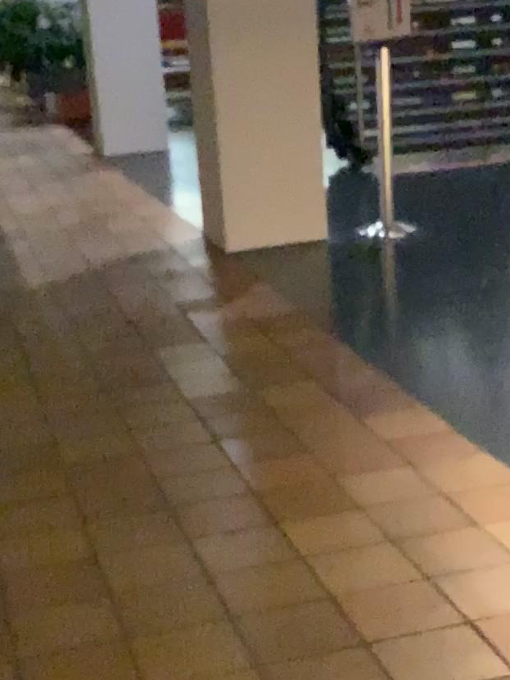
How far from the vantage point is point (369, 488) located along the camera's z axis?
378 cm

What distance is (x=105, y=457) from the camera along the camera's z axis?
4169mm

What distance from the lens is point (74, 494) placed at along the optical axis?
389cm

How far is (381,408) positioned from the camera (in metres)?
4.47

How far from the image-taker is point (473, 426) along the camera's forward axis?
13.9ft

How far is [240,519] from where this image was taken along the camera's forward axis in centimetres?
363
